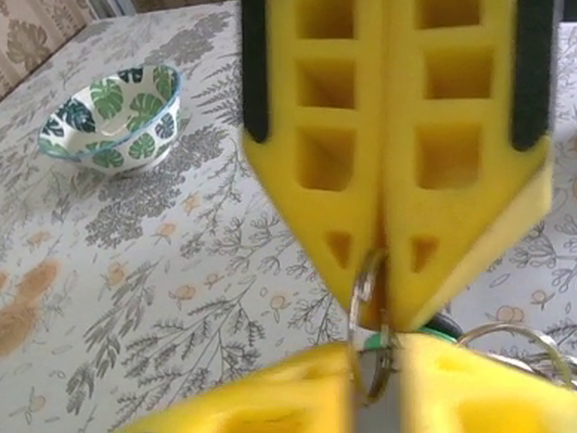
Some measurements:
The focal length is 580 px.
(1) Please report the left/right offset of the leaf-patterned bowl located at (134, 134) from the gripper. Give it in millimeters.
Solution: Left: 179 mm.
(2) Ignoring left-right and up-down, how far ahead of the fingers along the gripper's pointing direction is the leaf-patterned bowl in millimeters?
Solution: About 331 mm.
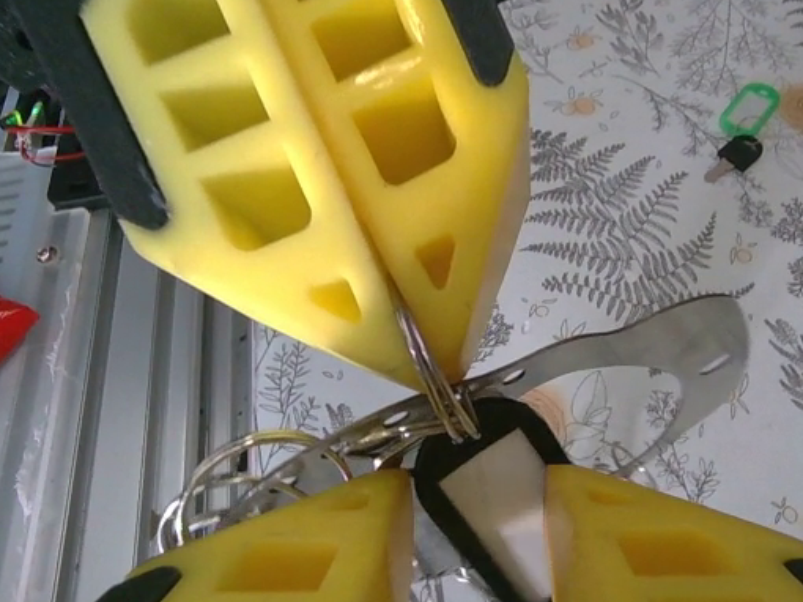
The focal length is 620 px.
(3) Please report the left/right offset of the dark key located at (743, 148) from the gripper. Give it in millimeters.
Solution: Right: 149 mm.
(4) Ignoring left-right and up-down, how far ahead of the fingers along the gripper's pointing direction is the dark key located at (743, 148) in millimeters?
Solution: About 256 mm.
